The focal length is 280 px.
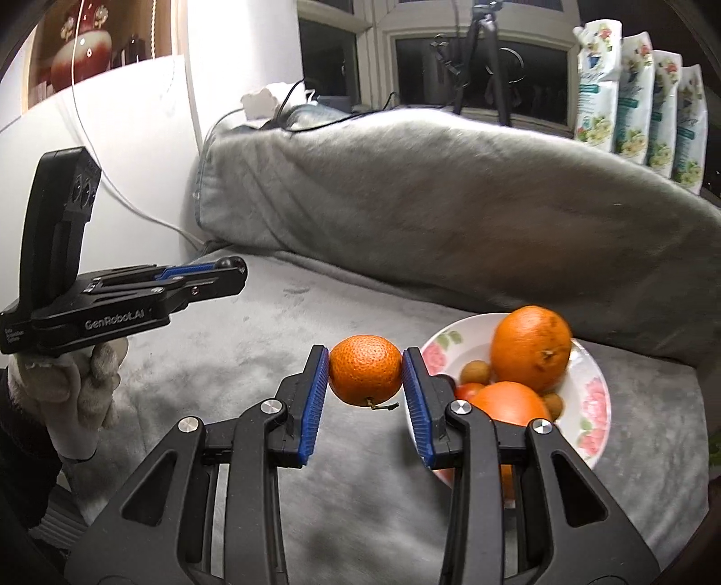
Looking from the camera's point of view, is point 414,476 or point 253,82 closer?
point 414,476

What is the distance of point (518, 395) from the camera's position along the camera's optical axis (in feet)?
0.43

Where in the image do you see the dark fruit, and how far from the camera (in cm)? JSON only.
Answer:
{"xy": [228, 262], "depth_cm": 18.1}

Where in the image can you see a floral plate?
[595,396]

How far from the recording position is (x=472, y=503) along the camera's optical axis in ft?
0.14

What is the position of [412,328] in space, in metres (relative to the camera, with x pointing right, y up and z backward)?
(0.053, -0.046, -0.282)

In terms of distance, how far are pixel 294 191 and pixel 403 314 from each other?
0.20 meters

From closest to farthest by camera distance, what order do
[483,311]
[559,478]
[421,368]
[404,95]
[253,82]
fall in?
[559,478] → [421,368] → [483,311] → [253,82] → [404,95]

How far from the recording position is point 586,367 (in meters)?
0.18

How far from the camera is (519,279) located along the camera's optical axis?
0.794ft

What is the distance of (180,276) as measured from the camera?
0.14m

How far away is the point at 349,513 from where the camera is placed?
141 millimetres

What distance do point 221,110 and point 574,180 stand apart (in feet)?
1.81

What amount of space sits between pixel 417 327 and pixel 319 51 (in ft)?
2.96

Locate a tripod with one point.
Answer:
(494, 56)

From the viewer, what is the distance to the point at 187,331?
29.9 centimetres

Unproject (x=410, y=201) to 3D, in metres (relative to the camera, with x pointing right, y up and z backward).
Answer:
(0.045, 0.078, -0.251)

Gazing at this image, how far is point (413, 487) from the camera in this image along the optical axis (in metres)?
0.15

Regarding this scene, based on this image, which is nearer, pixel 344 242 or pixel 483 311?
pixel 483 311

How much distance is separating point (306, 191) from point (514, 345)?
27.0 centimetres
